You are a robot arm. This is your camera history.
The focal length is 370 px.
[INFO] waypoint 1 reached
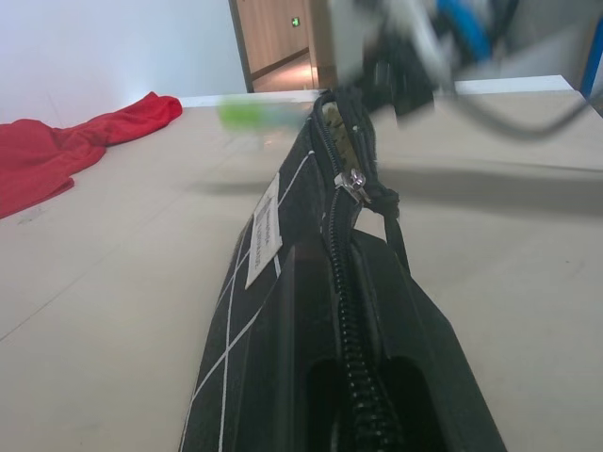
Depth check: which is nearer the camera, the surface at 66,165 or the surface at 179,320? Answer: surface at 179,320
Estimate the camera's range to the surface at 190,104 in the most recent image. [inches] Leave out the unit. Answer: 29.5
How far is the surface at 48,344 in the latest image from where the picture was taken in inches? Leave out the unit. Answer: 8.4
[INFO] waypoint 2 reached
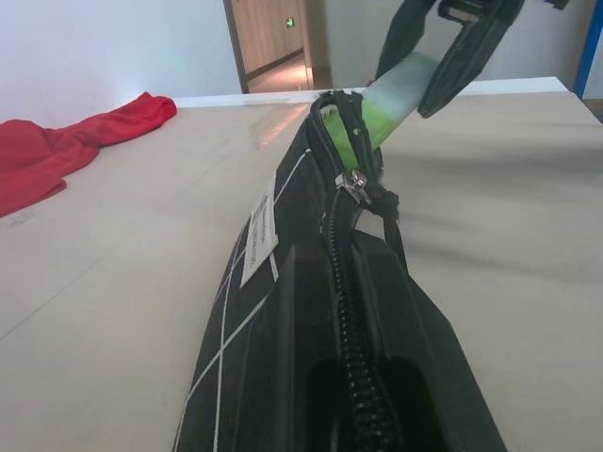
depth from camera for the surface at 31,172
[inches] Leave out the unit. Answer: 18.0
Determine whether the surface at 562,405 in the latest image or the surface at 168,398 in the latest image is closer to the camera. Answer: surface at 562,405 in the latest image
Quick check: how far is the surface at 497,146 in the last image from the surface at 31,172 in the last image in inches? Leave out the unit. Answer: 21.0
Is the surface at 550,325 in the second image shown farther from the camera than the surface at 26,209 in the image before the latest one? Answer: no
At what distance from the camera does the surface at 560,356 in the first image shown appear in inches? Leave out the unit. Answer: 6.2
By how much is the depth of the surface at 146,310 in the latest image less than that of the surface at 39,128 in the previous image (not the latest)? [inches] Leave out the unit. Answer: 11.2
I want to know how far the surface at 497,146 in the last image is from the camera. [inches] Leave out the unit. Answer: 13.8
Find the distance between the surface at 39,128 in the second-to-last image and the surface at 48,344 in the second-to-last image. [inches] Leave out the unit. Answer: 16.4
